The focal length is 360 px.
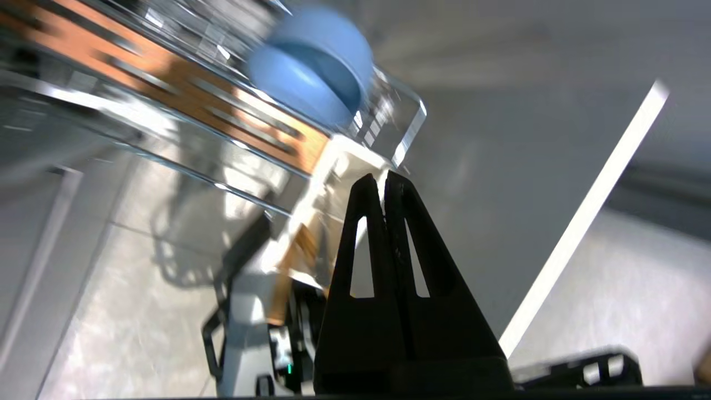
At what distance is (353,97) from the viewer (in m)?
0.367

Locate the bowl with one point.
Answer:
(312, 66)

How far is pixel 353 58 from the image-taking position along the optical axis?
34.7 centimetres
